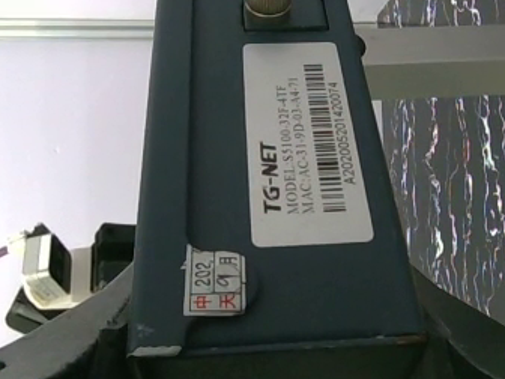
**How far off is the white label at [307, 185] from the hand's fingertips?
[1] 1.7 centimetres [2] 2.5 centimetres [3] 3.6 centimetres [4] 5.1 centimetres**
[4]

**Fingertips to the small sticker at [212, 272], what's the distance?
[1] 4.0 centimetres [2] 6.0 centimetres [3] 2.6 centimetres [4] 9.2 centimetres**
[2]

